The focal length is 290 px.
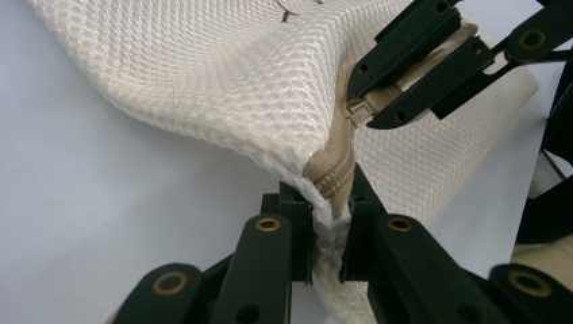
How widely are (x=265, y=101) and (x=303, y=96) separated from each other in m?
0.012

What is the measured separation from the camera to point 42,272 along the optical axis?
0.093 meters

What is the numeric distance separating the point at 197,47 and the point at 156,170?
0.061 meters

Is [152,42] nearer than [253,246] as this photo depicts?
No

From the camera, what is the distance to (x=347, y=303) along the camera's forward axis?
9.1 cm

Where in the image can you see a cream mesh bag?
[237,88]

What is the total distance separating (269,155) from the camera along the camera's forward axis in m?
0.082

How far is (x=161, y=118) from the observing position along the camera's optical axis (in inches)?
3.67

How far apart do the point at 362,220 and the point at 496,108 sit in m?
0.229

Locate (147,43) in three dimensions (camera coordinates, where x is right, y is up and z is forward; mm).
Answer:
(-57, 49, 120)

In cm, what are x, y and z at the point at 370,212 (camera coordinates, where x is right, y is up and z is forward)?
(2.1, -1.3, 7.4)

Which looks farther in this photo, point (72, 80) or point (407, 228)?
point (72, 80)

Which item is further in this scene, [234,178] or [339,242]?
[234,178]

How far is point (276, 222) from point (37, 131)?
0.342ft

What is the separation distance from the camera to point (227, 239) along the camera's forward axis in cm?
12.2

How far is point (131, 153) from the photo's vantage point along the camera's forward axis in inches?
4.83

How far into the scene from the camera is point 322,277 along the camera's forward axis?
0.088m

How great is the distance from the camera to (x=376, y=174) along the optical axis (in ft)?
0.542
